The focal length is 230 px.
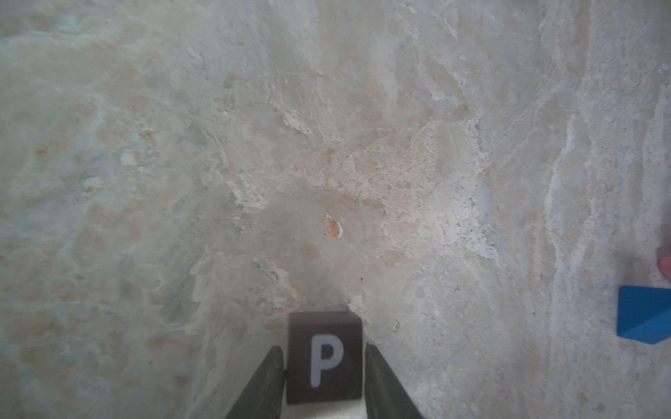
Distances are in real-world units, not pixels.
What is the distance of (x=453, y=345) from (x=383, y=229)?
2.47 inches

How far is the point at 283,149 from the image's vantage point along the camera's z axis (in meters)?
0.107

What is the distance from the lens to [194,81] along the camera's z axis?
10.2 centimetres

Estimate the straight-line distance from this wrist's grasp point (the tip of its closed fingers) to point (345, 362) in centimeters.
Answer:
1.4

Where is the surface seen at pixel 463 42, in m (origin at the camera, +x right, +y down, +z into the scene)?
(0.077, -0.093, 0.131)

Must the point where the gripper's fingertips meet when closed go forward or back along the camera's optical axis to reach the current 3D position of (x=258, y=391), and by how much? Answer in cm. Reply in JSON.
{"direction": "back", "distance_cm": 2.6}

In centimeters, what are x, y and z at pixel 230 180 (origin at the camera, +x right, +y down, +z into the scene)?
(-4.1, -1.6, 10.1)

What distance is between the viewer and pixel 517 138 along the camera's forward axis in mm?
132

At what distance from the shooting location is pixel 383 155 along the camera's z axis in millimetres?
116

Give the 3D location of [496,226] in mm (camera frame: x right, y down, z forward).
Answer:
(91, 3, 124)

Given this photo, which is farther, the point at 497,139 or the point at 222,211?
the point at 497,139

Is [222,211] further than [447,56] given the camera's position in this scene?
No

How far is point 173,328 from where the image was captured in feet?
0.303

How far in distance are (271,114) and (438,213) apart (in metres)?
0.093

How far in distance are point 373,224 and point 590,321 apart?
0.136m

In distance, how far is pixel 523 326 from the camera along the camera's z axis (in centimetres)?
12.2

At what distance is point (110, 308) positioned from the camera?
8.9cm

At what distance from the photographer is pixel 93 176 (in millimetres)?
92

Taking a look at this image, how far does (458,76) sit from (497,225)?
0.079 metres

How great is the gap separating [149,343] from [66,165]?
72 mm

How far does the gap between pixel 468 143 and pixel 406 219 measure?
0.179 feet

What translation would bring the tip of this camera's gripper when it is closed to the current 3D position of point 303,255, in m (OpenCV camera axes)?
(-0.010, -0.036, 0.009)

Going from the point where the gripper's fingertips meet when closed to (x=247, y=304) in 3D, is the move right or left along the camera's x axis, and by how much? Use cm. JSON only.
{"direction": "left", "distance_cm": 3.3}

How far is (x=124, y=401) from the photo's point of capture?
0.286 feet
